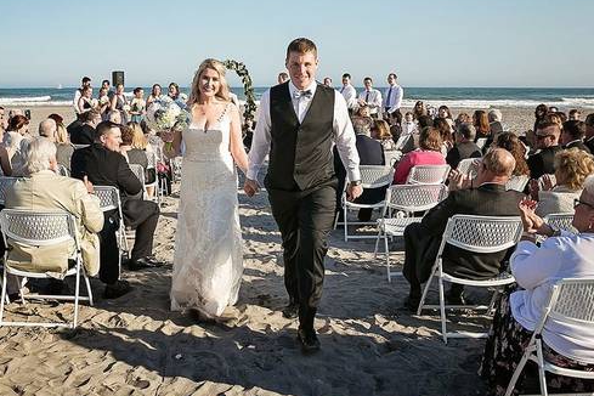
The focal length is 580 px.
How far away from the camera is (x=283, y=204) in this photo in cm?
423

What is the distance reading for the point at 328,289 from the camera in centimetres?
574

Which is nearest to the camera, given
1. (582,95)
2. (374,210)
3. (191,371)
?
(191,371)

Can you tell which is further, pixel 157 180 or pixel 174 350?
pixel 157 180

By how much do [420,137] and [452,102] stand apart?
43658 millimetres

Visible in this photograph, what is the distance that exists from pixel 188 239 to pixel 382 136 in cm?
642

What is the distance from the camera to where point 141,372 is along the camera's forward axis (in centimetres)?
391

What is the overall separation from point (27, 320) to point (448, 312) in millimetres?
3623

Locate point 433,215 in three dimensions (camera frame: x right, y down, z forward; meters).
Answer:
(1.11, 0.15, 4.90)

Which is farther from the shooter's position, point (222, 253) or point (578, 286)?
point (222, 253)

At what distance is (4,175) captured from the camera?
648 cm

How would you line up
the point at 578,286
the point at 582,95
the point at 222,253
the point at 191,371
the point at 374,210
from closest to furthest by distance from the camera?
the point at 578,286 → the point at 191,371 → the point at 222,253 → the point at 374,210 → the point at 582,95

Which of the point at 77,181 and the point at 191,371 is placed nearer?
the point at 191,371

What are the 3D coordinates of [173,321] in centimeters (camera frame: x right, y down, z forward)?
(-105, 104, 479)

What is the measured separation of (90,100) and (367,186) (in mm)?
9682

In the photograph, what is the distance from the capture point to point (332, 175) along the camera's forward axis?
14.1 feet

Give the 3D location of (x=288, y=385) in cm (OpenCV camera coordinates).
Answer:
(-7, 123, 379)

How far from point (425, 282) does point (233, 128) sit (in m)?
2.13

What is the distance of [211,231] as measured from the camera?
4653mm

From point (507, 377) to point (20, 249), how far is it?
12.2 feet

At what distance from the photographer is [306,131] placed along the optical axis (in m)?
4.10

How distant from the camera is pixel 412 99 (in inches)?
2001

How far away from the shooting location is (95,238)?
5.06m
